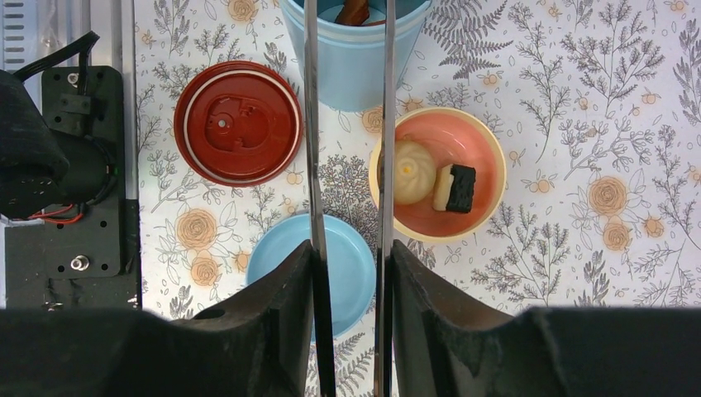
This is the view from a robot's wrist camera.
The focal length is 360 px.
1. What is the depth value of pixel (521, 45), in meters? Number only.
0.354
2. Depth ordering question: pixel (217, 126) in front of pixel (408, 341) relative to the camera?
nope
3. How much distance separates the camera from pixel (547, 59), in meters? Number only.
0.355
4. Measure the straight-line distance from pixel (293, 68) to pixel (544, 270). In meters, please. Number only.
0.316
5. Is pixel (544, 270) or is pixel (364, 63) the farther one from the camera?
pixel (544, 270)
6. What distance separates pixel (293, 68) from the camera, in meters? Number only.
0.349
